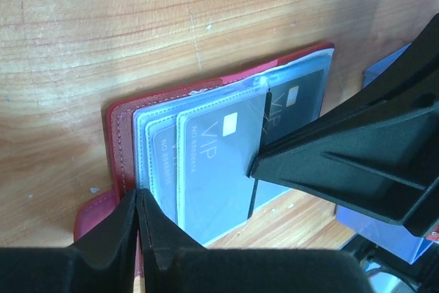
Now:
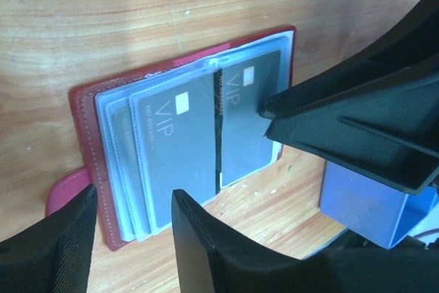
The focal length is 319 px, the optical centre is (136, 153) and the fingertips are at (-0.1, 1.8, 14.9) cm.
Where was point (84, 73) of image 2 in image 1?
[92, 106]
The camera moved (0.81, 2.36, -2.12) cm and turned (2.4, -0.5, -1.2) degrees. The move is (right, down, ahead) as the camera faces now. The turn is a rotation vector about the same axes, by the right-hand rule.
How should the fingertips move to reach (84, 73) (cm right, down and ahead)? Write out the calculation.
Match in image 1: (92, 106)
Lens distortion: small
Corrected for the turn = (92, 106) rotated by (-2.4, 0.5, 1.2) degrees = (96, 119)
Parallax in y = 119 - 73 = 46 px
Pixels from centre = 119 - 153 = -34 px
Depth = (focal length · move down - pixels from centre · move ahead) / parallax = (319 · 2.36 - (-34) · (-2.12)) / 46 = (752.84 - 72.08) / 46 = 680.76 / 46 = 14.8 cm
Right of the camera = (x - centre x) · depth / focal length = (84 - 136) · 14.8 / 319 = -2.4 cm
Down from the camera = (y - centre y) · depth / focal length = (73 - 153) · 14.8 / 319 = -3.7 cm
From the fingertips = (right, down, depth) - fingertips = (-2.4, -3.7, 14.8) - (-0.1, 1.8, 14.9) = (-2.3, -5.5, -0.1) cm
If I closed now, would that point be between the fingertips? no
